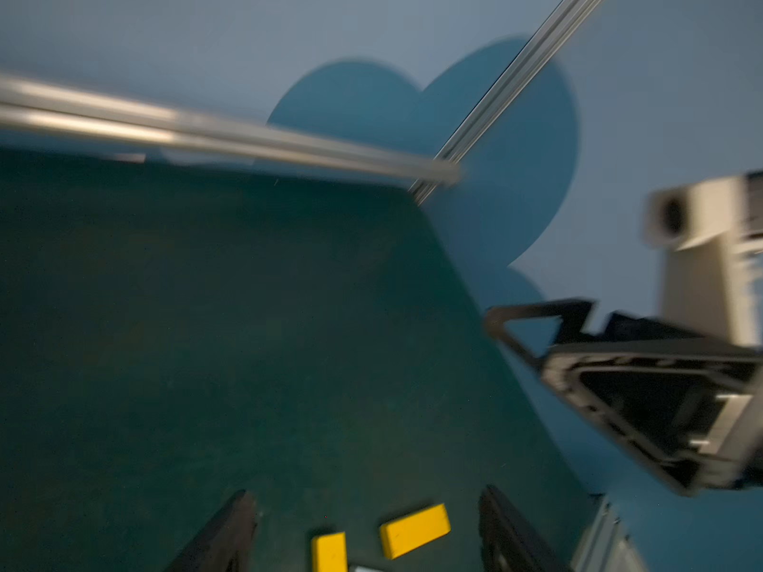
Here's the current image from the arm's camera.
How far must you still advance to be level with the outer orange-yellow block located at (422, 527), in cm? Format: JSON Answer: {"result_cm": 15.6}
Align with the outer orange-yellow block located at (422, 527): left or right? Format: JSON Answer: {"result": "right"}
